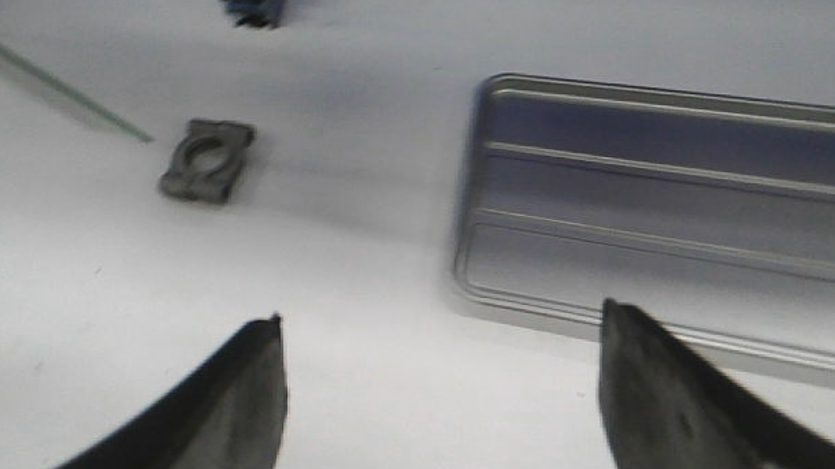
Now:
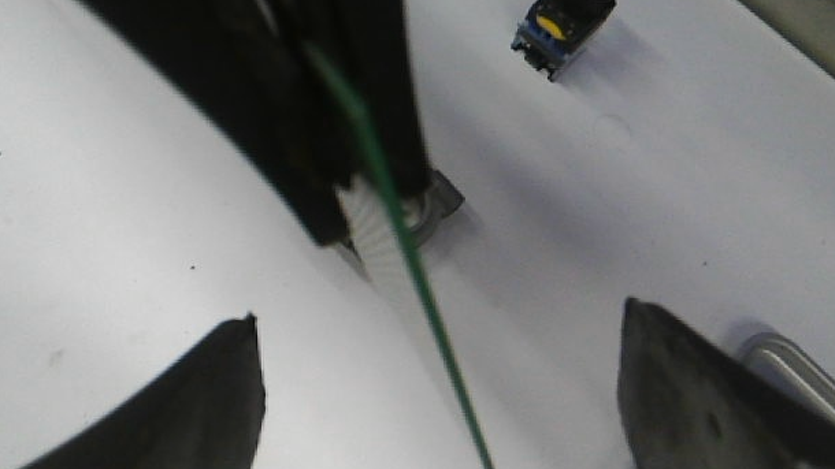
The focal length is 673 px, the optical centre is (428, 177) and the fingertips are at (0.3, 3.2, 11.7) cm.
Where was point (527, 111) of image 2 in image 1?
[267, 55]
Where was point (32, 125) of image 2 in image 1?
out of view
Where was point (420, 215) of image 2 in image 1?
[223, 156]
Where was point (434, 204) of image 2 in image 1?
[231, 142]
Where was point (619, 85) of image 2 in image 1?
[323, 4]
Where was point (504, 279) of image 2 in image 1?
[310, 156]
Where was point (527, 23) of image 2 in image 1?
[227, 3]
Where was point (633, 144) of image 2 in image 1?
[351, 31]
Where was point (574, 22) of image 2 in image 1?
out of view
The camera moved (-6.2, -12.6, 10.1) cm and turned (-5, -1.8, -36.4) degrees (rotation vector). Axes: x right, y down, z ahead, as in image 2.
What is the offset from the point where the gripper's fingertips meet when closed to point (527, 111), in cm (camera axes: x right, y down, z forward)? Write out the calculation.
Same point in image 1: (267, 55)
Lens distortion: small
Without the rotation = (267, 55) rotated by (5, 1.8, 36.4) degrees = (408, -70)
Parallax in y = -70 - 111 = -181 px
Pixels from centre = -70 - 177 = -247 px
Depth = (focal length * move down - pixels from centre * move ahead) / parallax = (673 * (-12.6) - (-247) * 10.1) / (-181) = (-8479.8 - (-2494.7)) / (-181) = -5985.1 / (-181) = 33.1 cm
Right of the camera = (x - centre x) * depth / focal length = (527 - 428) * 33.1 / 673 = 4.9 cm
Down from the camera = (y - centre y) * depth / focal length = (111 - 177) * 33.1 / 673 = -3.2 cm
From the fingertips = (right, down, depth) - fingertips = (4.9, -3.2, 33.1) - (0.3, 3.2, 11.7) = (4.6, -6.4, 21.4) cm
Is that point where the fingertips would close? no
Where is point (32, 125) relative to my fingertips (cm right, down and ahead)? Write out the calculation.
Same point in image 1: out of view, so can't triangulate
Estimated depth: about 28.6 cm
Right of the camera = (x - centre x) * depth / focal length = (32 - 428) * 28.6 / 673 = -16.8 cm
Down from the camera = (y - centre y) * depth / focal length = (125 - 177) * 28.6 / 673 = -2.2 cm
From the fingertips = (right, down, depth) - fingertips = (-16.8, -2.2, 28.6) - (0.3, 3.2, 11.7) = (-17.1, -5.4, 16.9) cm
Is that point where the fingertips would close? no
